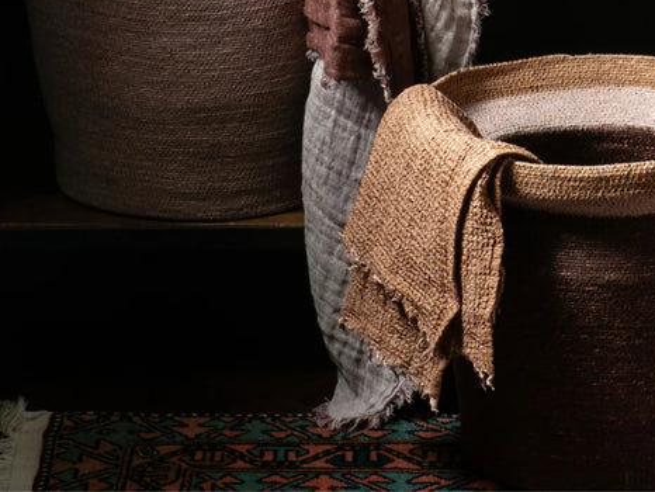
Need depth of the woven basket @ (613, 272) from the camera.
~2.04 m
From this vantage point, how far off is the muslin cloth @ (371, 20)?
~2.11 m
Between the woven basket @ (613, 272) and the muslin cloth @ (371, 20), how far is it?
~0.33 m
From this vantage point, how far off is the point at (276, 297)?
~2.51 m
